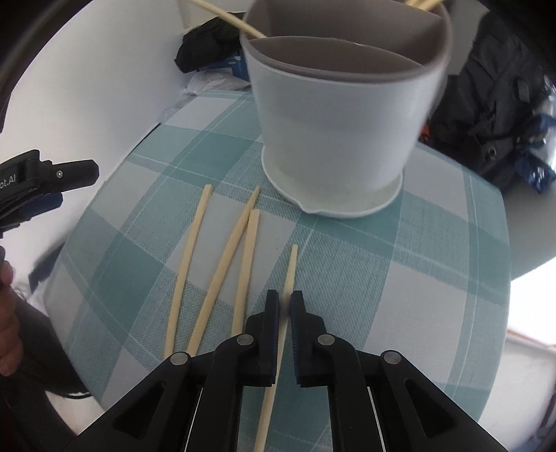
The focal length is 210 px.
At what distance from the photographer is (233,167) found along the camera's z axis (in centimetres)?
17.7

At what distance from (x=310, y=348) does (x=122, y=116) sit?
1.062 metres

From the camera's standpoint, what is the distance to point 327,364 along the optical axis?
0.225ft

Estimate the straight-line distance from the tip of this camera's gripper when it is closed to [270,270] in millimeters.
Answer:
22

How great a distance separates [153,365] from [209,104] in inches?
11.68

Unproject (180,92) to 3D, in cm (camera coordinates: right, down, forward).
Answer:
(-54.1, -77.8, 82.3)

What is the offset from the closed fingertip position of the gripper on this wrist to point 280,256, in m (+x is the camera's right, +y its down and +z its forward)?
(-0.003, -0.027, 0.010)

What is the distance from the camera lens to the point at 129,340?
0.374 ft

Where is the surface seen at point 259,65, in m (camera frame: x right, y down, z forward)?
(-0.011, -0.076, 0.069)

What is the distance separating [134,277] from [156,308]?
35mm

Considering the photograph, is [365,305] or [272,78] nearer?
[272,78]

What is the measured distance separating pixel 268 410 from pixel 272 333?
0.062 m

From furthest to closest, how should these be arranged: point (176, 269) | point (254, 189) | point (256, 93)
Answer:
1. point (254, 189)
2. point (176, 269)
3. point (256, 93)

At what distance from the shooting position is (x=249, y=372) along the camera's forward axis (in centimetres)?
6.5

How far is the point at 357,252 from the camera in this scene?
0.138 meters

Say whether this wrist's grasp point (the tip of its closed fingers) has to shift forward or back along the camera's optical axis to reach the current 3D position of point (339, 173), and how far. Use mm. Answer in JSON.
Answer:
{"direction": "back", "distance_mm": 21}

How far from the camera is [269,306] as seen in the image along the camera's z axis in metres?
0.103

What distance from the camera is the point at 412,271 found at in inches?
5.09

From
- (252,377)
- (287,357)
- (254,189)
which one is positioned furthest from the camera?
(254,189)

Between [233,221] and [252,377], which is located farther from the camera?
[233,221]

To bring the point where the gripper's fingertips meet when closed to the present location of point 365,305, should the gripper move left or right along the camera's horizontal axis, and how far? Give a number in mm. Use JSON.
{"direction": "right", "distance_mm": 50}

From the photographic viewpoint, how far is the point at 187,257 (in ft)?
0.464

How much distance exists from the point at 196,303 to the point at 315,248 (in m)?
0.086

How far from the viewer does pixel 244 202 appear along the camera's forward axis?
0.522 feet

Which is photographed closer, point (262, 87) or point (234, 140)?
point (262, 87)

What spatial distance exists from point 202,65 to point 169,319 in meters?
1.059

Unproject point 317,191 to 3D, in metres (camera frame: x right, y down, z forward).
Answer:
(0.020, -0.031, 0.129)
